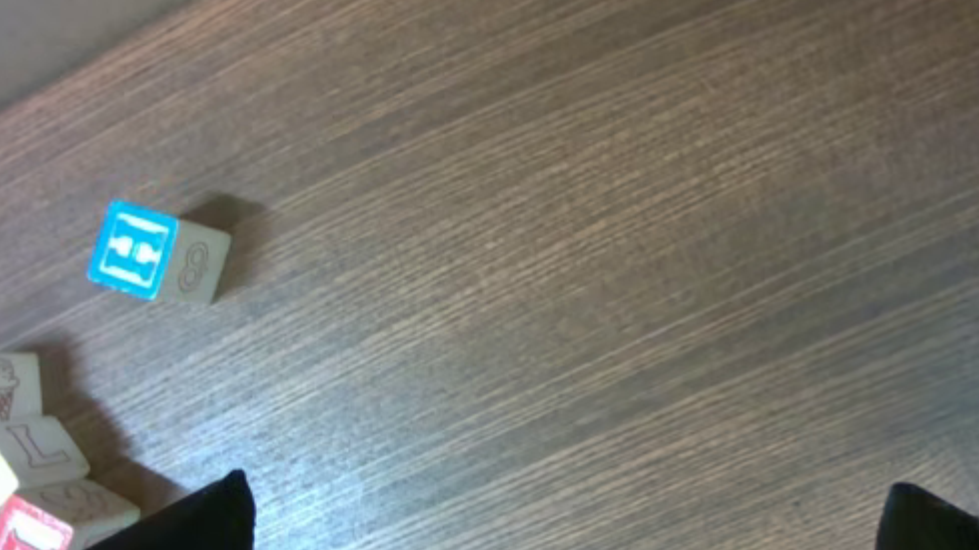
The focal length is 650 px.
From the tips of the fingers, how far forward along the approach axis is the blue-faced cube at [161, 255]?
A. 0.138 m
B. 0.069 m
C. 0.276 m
A
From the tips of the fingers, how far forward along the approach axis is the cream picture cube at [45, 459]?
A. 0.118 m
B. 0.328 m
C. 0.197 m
A
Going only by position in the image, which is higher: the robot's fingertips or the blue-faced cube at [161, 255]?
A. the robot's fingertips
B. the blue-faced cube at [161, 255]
B
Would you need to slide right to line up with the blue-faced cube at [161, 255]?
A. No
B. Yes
A
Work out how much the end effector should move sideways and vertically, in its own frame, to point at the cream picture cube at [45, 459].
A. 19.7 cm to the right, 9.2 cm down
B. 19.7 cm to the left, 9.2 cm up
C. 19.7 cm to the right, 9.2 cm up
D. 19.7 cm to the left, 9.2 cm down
D
